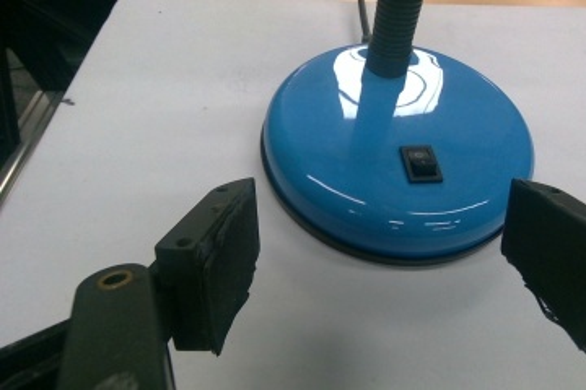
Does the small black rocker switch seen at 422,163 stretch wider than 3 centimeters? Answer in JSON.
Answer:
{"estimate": false}
